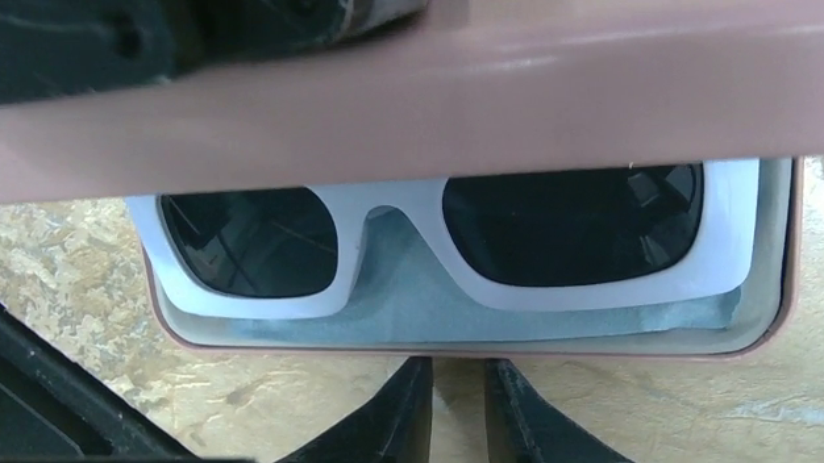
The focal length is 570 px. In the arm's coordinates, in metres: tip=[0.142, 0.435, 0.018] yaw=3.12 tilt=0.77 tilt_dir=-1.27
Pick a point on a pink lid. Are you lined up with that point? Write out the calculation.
Pink lid: pixel (524, 90)
Where the gripper would land if it went straight down: (461, 388)
Gap right in the image ≈ 0.033 m
Gap up in the image ≈ 0.055 m
Image right, in the arm's axes = (cos(yaw), sin(yaw)) = (cos(3.12), sin(3.12)) = (-1.000, 0.022)
Image up, in the arm's axes = (-sin(yaw), cos(yaw)) = (-0.022, -1.000)
Move = gap right × image right + gap up × image up = 0.033 × (-1.000, 0.022) + 0.055 × (-0.022, -1.000) = (-0.034, -0.054) m
Goal = tip + move = (0.142, 0.435) + (-0.034, -0.054) = (0.108, 0.381) m
Length of the move = √((-0.034)² + (-0.054)²) = 0.064 m
Lined up (within 0.02 m)? 0.064 ≥ 0.02, so no
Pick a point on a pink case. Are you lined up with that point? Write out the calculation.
Pink case: pixel (629, 351)
Where the gripper would land if it went straight down: (461, 388)
Gap right in the image ≈ 0.044 m
Gap up in the image ≈ 0.013 m
Image right, in the arm's axes = (cos(yaw), sin(yaw)) = (cos(3.12), sin(3.12)) = (-1.000, 0.022)
Image up, in the arm's axes = (-sin(yaw), cos(yaw)) = (-0.022, -1.000)
Move = gap right × image right + gap up × image up = 0.044 × (-1.000, 0.022) + 0.013 × (-0.022, -1.000) = (-0.044, -0.012) m
Goal = tip + move = (0.142, 0.435) + (-0.044, -0.012) = (0.098, 0.423) m
Length of the move = √((-0.044)² + (-0.012)²) = 0.046 m
Lined up (within 0.02 m)? 0.046 ≥ 0.02, so no
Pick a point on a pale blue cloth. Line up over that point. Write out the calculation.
Pale blue cloth: pixel (444, 315)
Where the gripper would land if it went straight down: (461, 388)
Gap right in the image ≈ -0.002 m
Gap up in the image ≈ 0.021 m
Image right, in the arm's axes = (cos(yaw), sin(yaw)) = (cos(3.12), sin(3.12)) = (-1.000, 0.022)
Image up, in the arm's axes = (-sin(yaw), cos(yaw)) = (-0.022, -1.000)
Move = gap right × image right + gap up × image up = -0.002 × (-1.000, 0.022) + 0.021 × (-0.022, -1.000) = (0.002, -0.021) m
Goal = tip + move = (0.142, 0.435) + (0.002, -0.021) = (0.144, 0.414) m
Length of the move = √(0.002² + (-0.021)²) = 0.021 m
Already lined up (within 0.02 m)? 0.021 ≥ 0.02, so no
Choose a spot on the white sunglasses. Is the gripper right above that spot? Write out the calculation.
White sunglasses: pixel (406, 195)
Where the gripper would land if it went straight down: (461, 388)
Gap right in the image ≈ -0.002 m
Gap up in the image ≈ 0.049 m
Image right, in the arm's axes = (cos(yaw), sin(yaw)) = (cos(3.12), sin(3.12)) = (-1.000, 0.022)
Image up, in the arm's axes = (-sin(yaw), cos(yaw)) = (-0.022, -1.000)
Move = gap right × image right + gap up × image up = -0.002 × (-1.000, 0.022) + 0.049 × (-0.022, -1.000) = (0.001, -0.049) m
Goal = tip + move = (0.142, 0.435) + (0.001, -0.049) = (0.143, 0.386) m
Length of the move = √(0.001² + (-0.049)²) = 0.049 m
Lined up (within 0.02 m)? 0.049 ≥ 0.02, so no
